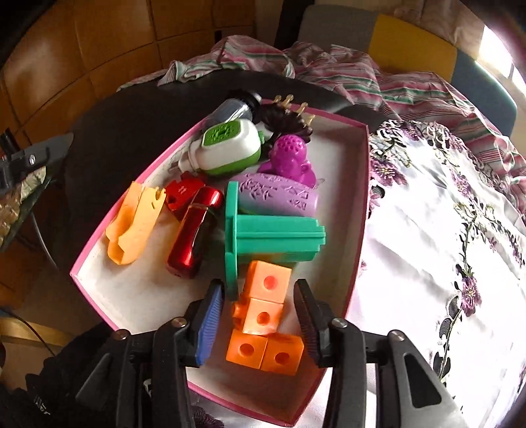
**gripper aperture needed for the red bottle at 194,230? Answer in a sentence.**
The width across the red bottle at 194,230 works out to 0.021 m.

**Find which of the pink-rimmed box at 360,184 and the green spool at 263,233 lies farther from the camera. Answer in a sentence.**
Given the pink-rimmed box at 360,184 and the green spool at 263,233, the farther one from the lens is the pink-rimmed box.

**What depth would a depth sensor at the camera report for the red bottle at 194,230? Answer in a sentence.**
The red bottle at 194,230 has a depth from the camera of 0.131 m.

